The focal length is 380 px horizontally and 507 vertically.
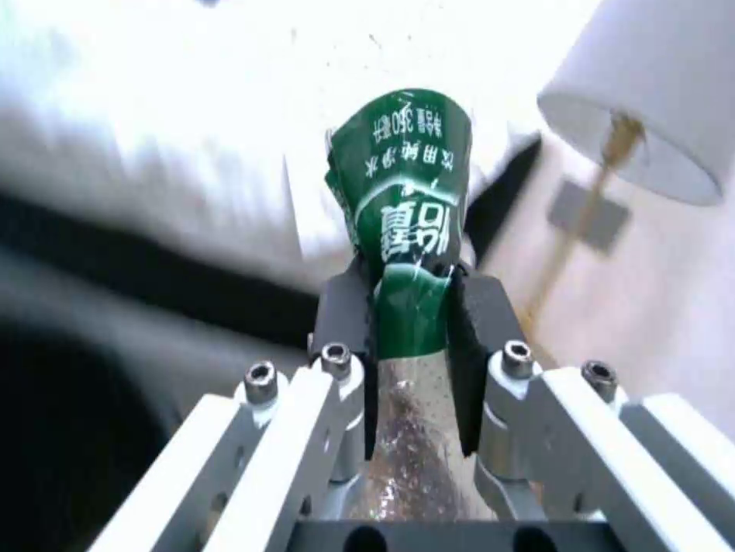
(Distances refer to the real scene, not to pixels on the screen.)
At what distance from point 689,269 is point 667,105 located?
0.298 metres

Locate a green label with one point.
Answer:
(405,228)

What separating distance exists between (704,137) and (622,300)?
295mm

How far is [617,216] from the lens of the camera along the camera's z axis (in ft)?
2.735

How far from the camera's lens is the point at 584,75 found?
2.039 feet

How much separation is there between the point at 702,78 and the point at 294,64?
626mm

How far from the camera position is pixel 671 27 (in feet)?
1.789

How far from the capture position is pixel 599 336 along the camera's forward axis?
800mm

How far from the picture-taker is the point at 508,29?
1122 mm

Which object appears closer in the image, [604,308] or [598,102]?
[598,102]

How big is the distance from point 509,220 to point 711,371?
0.481m

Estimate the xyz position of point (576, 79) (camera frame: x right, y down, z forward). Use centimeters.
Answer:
(35.4, -25.0, 63.3)

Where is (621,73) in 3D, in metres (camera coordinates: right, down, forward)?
(0.390, -0.233, 0.572)

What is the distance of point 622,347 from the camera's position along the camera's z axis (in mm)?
766

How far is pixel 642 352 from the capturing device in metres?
0.738

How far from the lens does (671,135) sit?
23.27 inches

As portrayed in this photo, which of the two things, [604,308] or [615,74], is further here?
[604,308]

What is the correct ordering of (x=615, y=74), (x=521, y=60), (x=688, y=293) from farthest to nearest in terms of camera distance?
(x=521, y=60) → (x=688, y=293) → (x=615, y=74)
